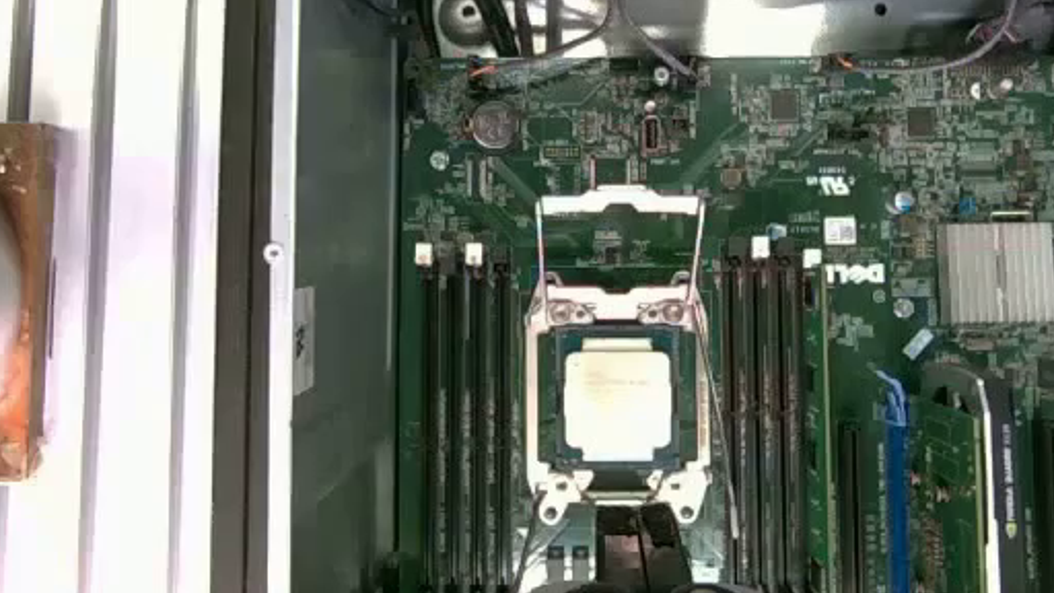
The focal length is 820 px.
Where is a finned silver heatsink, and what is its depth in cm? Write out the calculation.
Location: (995, 266)
Edges: (996, 222), (998, 321)
Span in the image = √((998 - 996)² + (321 - 222)²) = 99 px
Physical span ≈ 4.1 cm
Depth = focal length × physical span / span in the image = 820 × 4.1 / 99 = 34.0 cm
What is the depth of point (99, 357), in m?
0.371
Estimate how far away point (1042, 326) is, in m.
0.342
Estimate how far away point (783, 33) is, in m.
0.355
